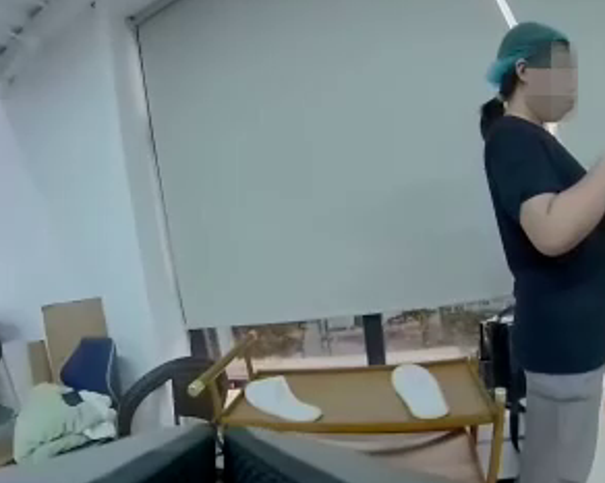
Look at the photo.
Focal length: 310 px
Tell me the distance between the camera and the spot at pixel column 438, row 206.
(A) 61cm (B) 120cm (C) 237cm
(B) 120cm
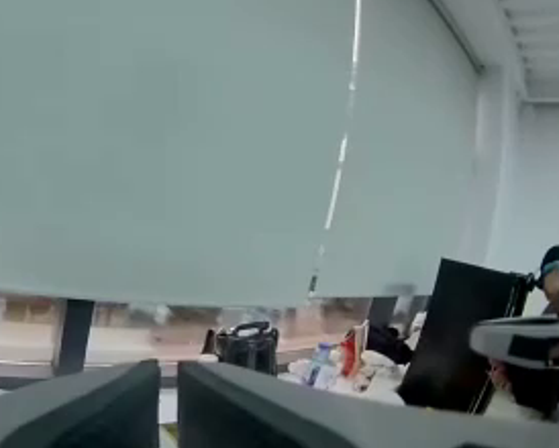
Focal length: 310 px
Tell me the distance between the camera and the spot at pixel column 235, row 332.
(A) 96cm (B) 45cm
(A) 96cm
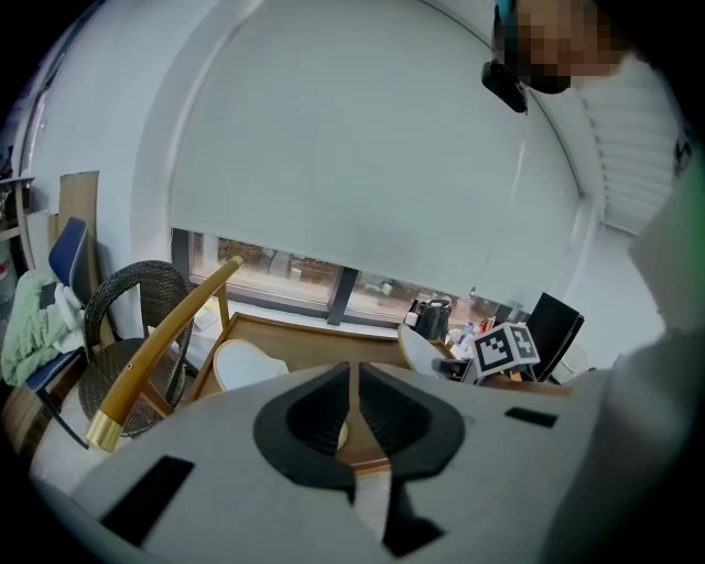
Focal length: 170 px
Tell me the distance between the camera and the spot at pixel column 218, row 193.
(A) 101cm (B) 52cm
(B) 52cm
